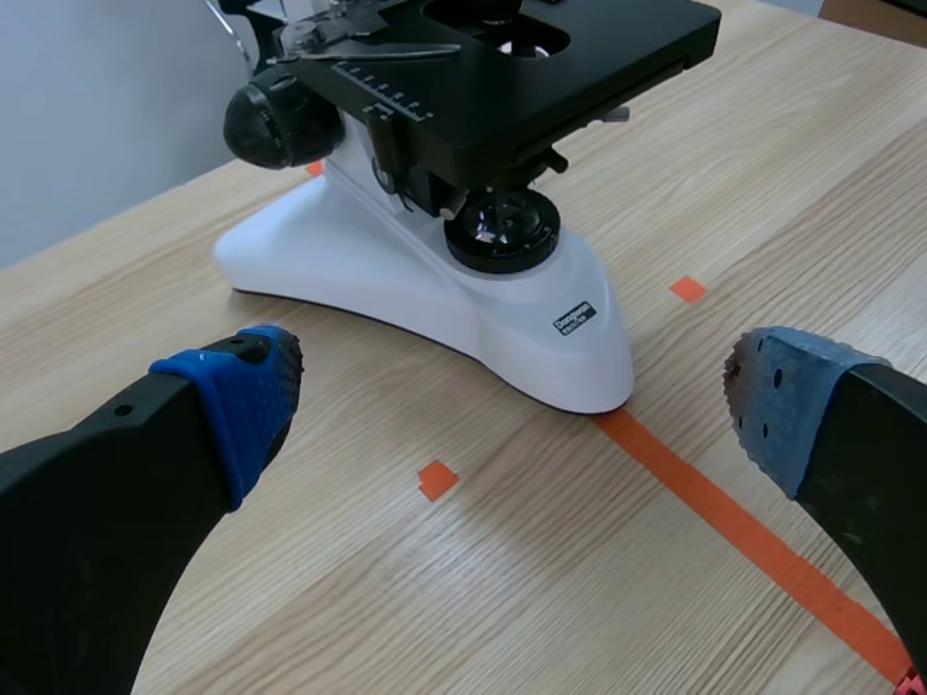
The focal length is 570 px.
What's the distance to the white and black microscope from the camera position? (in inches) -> 8in
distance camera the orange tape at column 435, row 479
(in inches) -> 12in
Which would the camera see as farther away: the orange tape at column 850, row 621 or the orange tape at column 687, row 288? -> the orange tape at column 687, row 288
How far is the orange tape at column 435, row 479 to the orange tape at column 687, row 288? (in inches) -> 8in
